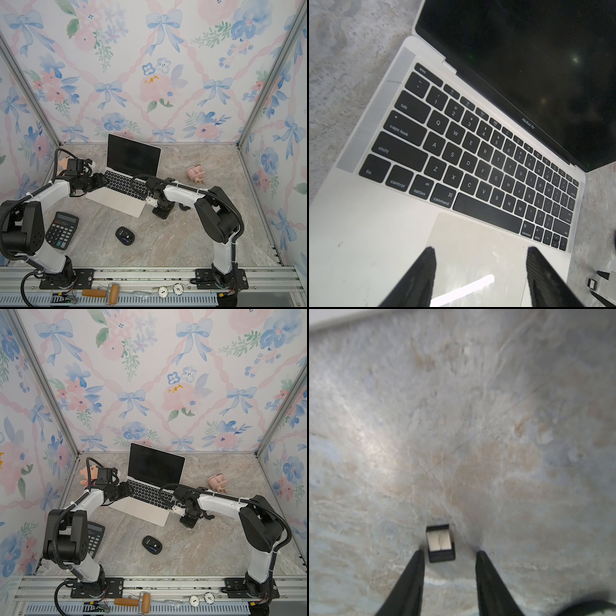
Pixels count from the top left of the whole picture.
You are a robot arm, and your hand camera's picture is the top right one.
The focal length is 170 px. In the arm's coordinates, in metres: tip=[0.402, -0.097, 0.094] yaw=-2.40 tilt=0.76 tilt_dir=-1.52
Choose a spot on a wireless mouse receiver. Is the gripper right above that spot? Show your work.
Wireless mouse receiver: pixel (591, 284)
Spot straight below the gripper: (441, 221)
Error right in the picture ~ 0.260 m
Error up in the picture ~ -0.134 m
Picture right, in the arm's axes = (cos(yaw), sin(yaw)) = (cos(-2.40), sin(-2.40)) = (-0.737, -0.675)
Picture up, in the arm's axes = (-sin(yaw), cos(yaw)) = (0.675, -0.737)
Move = error right * picture right + error up * picture up = 0.260 * (-0.737, -0.675) + (-0.134) * (0.675, -0.737) = (-0.282, -0.077) m
New position = tip + move = (0.402, -0.097) + (-0.282, -0.077) = (0.120, -0.174) m
Length of the move = sqrt((-0.282)**2 + (-0.077)**2) = 0.292 m
Lined up (within 0.02 m)? 0.292 >= 0.02, so no
